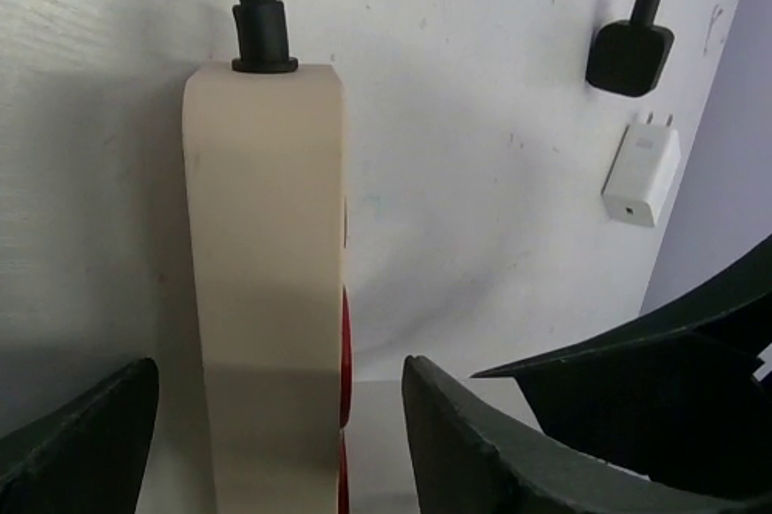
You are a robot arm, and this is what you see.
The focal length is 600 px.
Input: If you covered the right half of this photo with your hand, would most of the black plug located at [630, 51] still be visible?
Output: no
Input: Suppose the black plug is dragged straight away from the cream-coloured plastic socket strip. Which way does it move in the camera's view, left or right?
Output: right
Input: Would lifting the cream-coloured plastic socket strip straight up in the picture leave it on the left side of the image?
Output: yes
